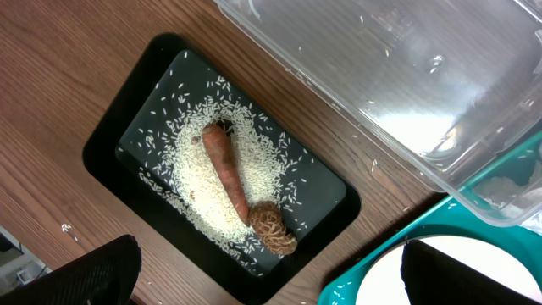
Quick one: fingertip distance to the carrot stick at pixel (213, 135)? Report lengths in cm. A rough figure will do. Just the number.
22

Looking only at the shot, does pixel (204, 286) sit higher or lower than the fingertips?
lower

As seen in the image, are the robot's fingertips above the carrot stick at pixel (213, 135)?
no

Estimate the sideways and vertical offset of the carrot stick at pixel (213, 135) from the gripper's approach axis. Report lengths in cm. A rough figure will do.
6 to the left; 4 down

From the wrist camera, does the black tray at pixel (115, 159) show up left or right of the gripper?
left

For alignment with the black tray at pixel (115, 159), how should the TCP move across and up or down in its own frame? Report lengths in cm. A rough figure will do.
20 to the left; 9 down

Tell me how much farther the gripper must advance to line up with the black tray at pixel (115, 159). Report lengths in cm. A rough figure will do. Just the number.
24

